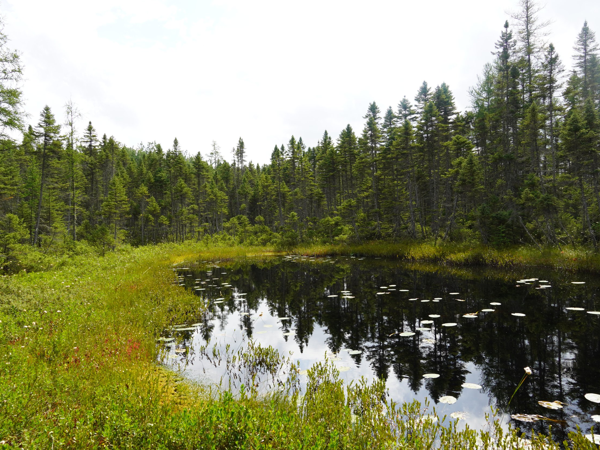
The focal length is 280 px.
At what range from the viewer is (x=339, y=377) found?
5.52 m

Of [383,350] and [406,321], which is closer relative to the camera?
[383,350]

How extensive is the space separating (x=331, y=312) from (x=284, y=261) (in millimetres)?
17212

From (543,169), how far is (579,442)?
26.4 metres

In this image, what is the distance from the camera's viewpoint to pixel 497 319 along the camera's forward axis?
27.4 ft

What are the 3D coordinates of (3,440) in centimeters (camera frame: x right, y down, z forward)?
(-276, 201, 259)

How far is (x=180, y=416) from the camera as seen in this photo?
134 inches

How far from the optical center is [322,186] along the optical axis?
162 feet

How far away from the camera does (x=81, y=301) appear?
8.15 m

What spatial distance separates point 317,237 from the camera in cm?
3418

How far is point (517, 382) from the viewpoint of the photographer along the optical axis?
16.5 ft

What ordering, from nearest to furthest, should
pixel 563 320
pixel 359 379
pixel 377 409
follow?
pixel 377 409 → pixel 359 379 → pixel 563 320

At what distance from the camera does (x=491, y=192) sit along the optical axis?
26.1m

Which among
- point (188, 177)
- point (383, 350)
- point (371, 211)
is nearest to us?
point (383, 350)

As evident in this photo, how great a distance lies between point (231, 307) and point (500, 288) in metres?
11.5

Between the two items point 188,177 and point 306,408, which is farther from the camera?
point 188,177

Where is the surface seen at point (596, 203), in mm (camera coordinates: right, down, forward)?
(21361, -1553, 19897)

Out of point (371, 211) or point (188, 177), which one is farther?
point (188, 177)

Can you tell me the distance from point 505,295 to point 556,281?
169 inches

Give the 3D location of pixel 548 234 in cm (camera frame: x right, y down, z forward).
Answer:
(1568, 64, 1745)

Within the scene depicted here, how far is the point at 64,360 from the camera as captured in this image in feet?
15.7

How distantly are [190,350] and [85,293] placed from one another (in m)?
4.77

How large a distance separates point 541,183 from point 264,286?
18961 mm
